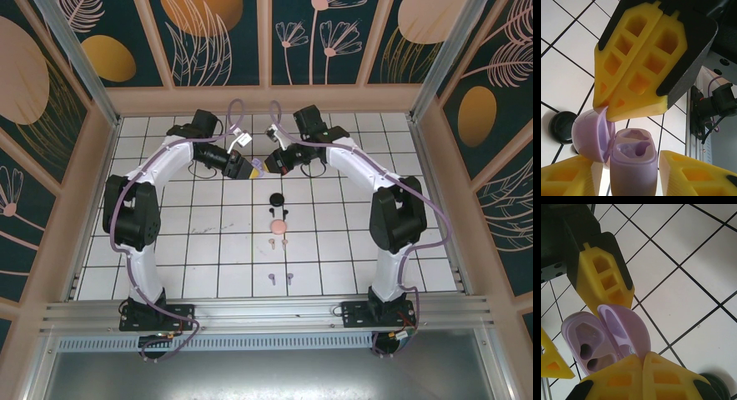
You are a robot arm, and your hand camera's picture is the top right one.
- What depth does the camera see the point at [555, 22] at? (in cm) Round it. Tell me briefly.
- Close to 30 centimeters.
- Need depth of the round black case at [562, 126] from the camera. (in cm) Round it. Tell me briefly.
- Maybe 22 centimeters.
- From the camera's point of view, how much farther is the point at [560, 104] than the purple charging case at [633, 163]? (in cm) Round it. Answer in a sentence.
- It's 19 centimeters farther away.
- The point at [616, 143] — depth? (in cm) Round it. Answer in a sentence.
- The point at [616, 143] sits about 8 centimeters away.
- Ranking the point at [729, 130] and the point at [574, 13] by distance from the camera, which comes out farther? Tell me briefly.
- Probably the point at [729, 130].
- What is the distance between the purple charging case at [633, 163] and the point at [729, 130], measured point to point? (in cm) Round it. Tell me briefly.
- ~78 centimeters
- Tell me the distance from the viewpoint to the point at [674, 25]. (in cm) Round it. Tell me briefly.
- 8 centimeters.
